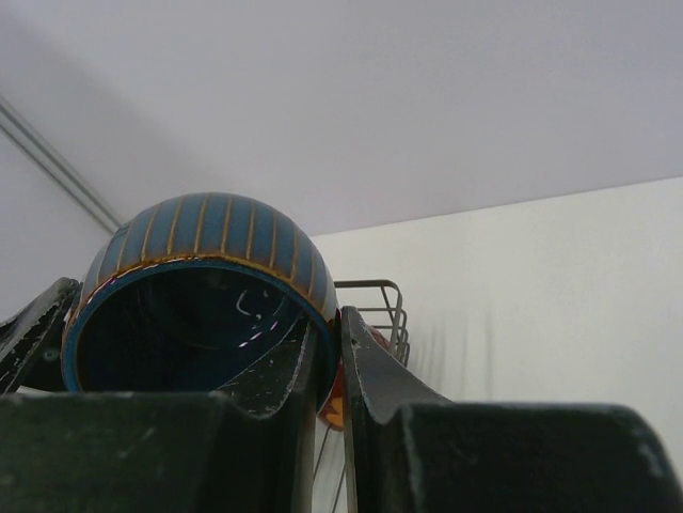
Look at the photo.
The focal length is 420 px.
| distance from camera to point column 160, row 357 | 16 cm |
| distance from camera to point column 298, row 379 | 8 cm |
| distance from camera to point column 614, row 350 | 40 cm |
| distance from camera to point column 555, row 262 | 49 cm |
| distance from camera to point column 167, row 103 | 59 cm |
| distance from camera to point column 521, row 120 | 50 cm |
